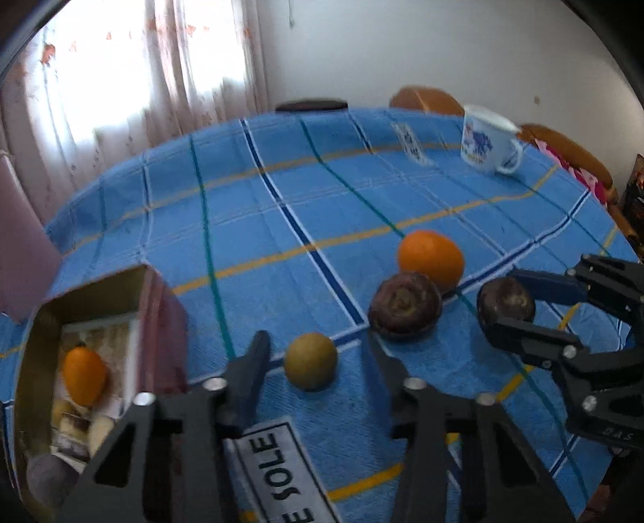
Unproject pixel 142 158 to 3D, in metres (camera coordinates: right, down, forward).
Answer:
(-0.247, -0.167, 0.261)

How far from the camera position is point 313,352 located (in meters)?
0.111

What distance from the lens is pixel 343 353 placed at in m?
0.131

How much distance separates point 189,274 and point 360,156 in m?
0.262

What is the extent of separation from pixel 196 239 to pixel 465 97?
8.712 ft

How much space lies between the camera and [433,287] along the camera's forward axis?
125 millimetres

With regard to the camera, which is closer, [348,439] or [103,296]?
[348,439]

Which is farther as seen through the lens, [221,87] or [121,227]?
[221,87]

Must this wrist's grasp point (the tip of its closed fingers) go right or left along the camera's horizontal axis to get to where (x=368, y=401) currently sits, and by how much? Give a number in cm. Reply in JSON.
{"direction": "right", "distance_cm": 2.8}

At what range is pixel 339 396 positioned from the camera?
0.376 ft

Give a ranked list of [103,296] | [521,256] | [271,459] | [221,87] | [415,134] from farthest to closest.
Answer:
[221,87] > [415,134] > [521,256] > [103,296] > [271,459]

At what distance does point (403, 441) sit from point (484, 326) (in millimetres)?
72

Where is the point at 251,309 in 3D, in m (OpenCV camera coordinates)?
(-0.040, 0.022, 0.154)

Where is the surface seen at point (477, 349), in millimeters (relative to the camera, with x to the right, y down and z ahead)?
(102, 46, 124)

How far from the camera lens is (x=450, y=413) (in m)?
0.061

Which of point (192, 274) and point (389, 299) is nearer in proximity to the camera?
point (389, 299)

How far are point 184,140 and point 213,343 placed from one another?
0.980ft

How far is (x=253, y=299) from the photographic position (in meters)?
0.160

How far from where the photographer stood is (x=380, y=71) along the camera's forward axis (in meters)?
1.614

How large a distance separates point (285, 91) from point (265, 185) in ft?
7.722

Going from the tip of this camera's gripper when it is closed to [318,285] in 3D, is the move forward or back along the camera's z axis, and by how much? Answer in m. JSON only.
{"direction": "forward", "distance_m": 0.034}

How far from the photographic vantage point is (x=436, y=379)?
11.5cm

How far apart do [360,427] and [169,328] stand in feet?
0.380

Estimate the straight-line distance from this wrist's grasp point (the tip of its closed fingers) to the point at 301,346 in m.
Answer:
0.018

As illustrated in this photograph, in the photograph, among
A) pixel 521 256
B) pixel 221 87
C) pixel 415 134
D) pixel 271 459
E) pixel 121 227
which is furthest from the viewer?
pixel 221 87

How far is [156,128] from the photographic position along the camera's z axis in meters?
0.901

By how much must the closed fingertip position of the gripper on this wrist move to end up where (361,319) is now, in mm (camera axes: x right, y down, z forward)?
(28, -8, 14)
